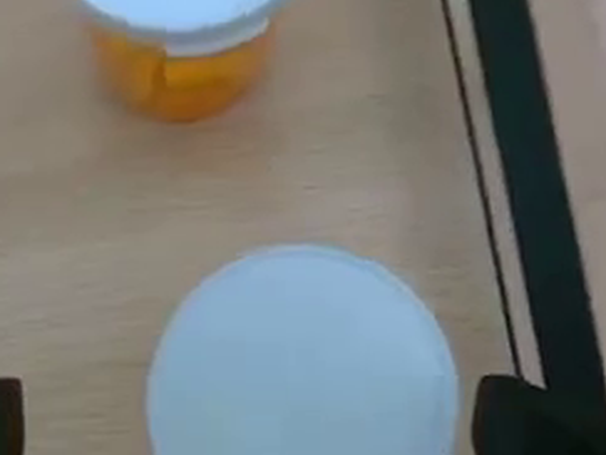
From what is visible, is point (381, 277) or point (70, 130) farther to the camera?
point (70, 130)

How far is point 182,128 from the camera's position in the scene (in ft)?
0.593

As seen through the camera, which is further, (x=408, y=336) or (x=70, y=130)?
(x=70, y=130)

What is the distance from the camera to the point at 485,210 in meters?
0.189

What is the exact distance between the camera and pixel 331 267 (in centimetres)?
11.4

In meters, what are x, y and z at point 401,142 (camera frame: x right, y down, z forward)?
(0.021, -0.019, 0.187)

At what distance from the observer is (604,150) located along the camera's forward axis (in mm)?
352

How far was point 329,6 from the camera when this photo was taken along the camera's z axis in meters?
0.189

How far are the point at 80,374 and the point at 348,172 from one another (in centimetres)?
7.5

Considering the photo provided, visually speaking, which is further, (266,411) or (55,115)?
(55,115)

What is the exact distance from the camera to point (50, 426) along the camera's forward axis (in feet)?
0.551

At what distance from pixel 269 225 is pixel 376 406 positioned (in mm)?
75

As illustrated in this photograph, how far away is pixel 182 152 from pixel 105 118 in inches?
0.76

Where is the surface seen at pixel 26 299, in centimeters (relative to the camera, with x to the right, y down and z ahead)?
(-6.2, 1.6, 17.1)

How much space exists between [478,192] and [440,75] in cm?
2.8

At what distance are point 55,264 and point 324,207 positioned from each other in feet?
0.201

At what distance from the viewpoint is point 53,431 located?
0.168 metres

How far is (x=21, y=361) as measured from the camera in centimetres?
16.9

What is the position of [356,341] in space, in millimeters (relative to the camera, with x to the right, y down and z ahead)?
(7, 16, 113)

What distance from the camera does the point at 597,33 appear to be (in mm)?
358
